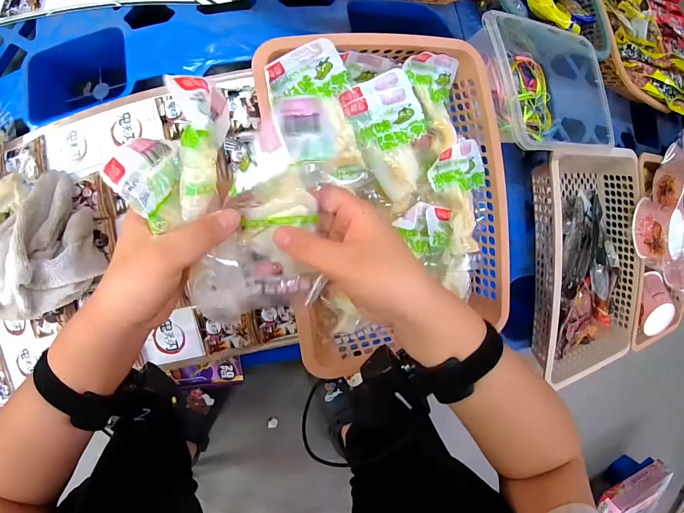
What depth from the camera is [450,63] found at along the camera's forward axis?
38.5cm

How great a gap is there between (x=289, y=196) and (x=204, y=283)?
0.21m

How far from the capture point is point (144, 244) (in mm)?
207

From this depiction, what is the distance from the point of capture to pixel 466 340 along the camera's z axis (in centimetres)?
25.4

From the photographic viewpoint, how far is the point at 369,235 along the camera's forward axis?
24.6 centimetres

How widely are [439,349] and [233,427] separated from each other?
473 mm

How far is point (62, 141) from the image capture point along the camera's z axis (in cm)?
33.5

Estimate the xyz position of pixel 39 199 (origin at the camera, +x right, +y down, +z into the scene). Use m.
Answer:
(-0.304, -0.072, 0.296)

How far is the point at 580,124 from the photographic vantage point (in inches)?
20.09

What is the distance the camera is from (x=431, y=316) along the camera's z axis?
0.800 ft

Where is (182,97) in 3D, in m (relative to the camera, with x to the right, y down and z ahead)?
(-0.079, -0.087, 0.175)

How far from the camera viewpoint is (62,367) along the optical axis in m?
0.19

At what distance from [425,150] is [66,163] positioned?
40.3 centimetres

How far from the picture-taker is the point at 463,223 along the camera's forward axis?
15.66 inches

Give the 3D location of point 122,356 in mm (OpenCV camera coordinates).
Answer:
(-149, 66, 220)

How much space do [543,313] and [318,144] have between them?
433mm

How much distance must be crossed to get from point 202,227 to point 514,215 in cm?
44.8

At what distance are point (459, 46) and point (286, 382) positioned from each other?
21.79 inches
